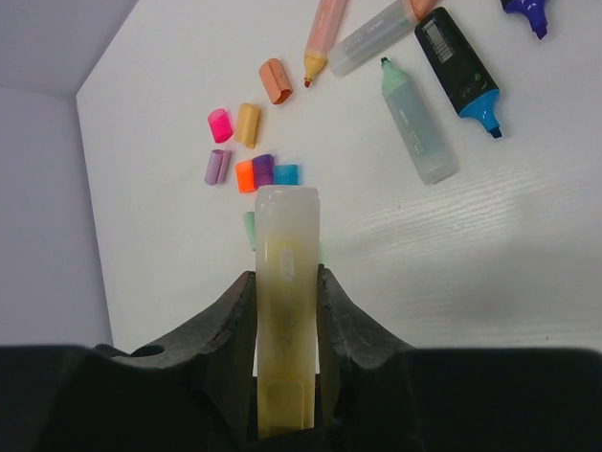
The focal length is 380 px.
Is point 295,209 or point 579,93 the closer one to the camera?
point 295,209

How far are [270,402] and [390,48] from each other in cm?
26.1

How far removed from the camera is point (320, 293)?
0.407ft

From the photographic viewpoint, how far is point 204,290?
48.4 cm

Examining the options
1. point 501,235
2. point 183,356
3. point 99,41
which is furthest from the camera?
point 99,41

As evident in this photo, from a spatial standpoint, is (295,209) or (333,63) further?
(333,63)

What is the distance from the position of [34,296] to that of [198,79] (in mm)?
507

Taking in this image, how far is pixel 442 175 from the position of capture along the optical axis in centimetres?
26.4

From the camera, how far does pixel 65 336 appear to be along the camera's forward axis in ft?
2.25

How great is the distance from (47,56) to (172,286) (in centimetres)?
47.9

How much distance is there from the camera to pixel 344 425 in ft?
0.20

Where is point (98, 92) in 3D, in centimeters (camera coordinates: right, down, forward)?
(-37.7, -24.8, 69.8)

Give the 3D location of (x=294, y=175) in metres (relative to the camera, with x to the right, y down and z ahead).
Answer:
(-0.006, -0.047, 0.356)

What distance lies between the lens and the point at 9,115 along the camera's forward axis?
70.6cm

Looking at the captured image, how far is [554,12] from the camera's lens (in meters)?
0.22

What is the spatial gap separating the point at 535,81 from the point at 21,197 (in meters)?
0.81

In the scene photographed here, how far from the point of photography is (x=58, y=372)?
3.2 centimetres

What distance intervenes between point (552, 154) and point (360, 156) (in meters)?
0.14

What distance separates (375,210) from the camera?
30.5cm

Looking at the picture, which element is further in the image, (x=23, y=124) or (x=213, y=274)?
(x=23, y=124)

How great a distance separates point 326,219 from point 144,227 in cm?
36.6

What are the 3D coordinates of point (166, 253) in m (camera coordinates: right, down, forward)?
(-0.196, 0.040, 0.548)

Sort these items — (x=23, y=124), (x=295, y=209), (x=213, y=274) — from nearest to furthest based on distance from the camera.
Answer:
(x=295, y=209) < (x=213, y=274) < (x=23, y=124)
